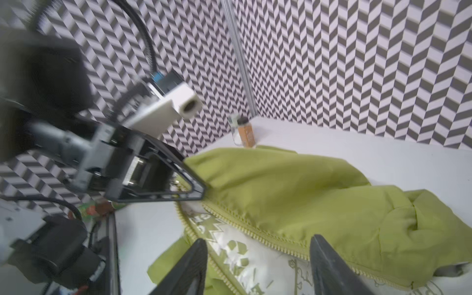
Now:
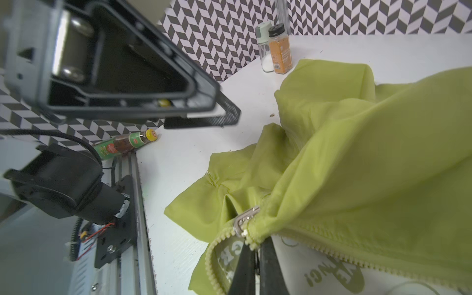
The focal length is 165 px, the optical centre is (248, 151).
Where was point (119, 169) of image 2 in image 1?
[97, 230]
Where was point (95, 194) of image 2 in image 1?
[75, 258]
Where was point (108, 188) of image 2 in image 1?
[88, 252]
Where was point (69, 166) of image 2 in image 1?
[62, 232]
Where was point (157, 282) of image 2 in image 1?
out of view
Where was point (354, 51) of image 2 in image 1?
[297, 137]
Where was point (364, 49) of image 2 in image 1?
[303, 135]
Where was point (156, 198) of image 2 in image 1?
[132, 260]
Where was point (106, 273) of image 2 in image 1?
out of view
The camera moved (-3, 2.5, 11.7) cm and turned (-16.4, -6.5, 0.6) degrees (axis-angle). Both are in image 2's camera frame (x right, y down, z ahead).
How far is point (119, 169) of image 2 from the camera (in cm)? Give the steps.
In image 1: (97, 230)
Lens distortion: small, but non-square pixels can throw off triangulation
Depth ≈ 45.0 cm
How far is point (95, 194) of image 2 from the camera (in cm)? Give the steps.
In image 1: (75, 258)
Lens distortion: small, but non-square pixels can throw off triangulation
Depth ≈ 28.6 cm
